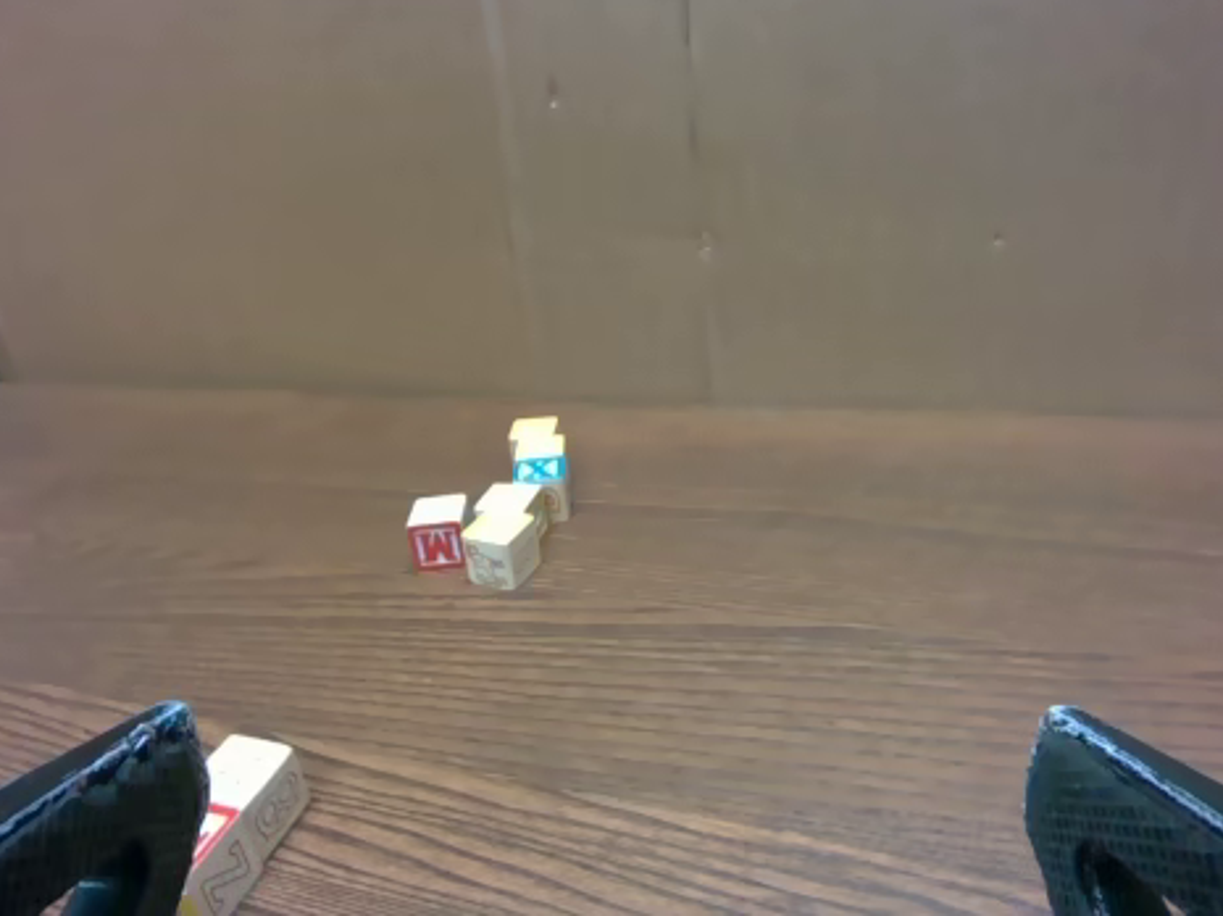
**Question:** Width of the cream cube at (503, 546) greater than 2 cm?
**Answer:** yes

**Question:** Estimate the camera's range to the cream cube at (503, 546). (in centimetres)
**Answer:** 44

